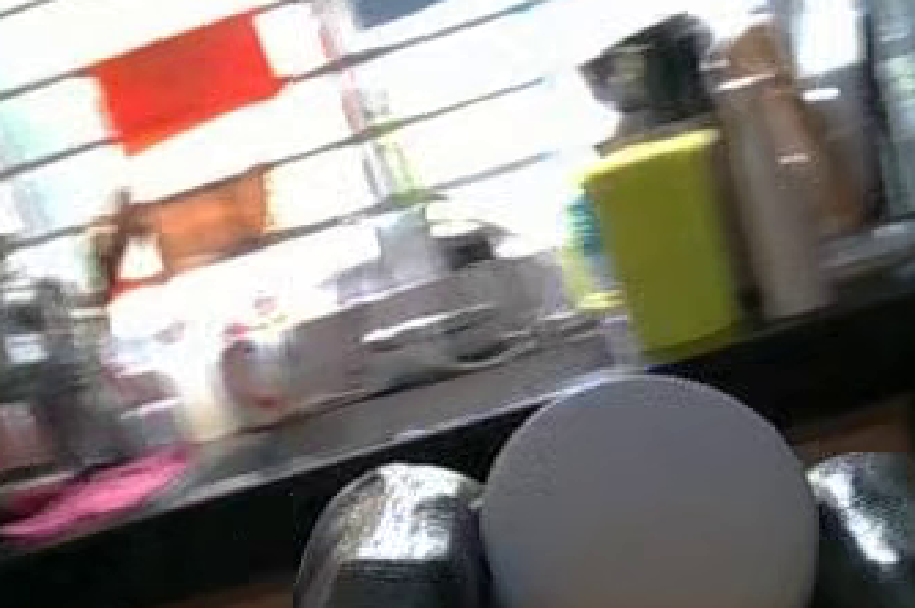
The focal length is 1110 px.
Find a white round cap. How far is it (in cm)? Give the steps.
Pixel: (650, 513)
Edge pixels: (490, 573), (816, 533)
Span in the image = sqrt((816 - 490)^2 + (573 - 533)^2) = 328 px
Real span: about 2.6 cm
Depth = focal length * real span / span in the image = 1110 * 2.6 / 328 = 8.8 cm
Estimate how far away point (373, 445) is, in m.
1.098
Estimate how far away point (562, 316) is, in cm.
146.6
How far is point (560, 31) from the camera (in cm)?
149.0
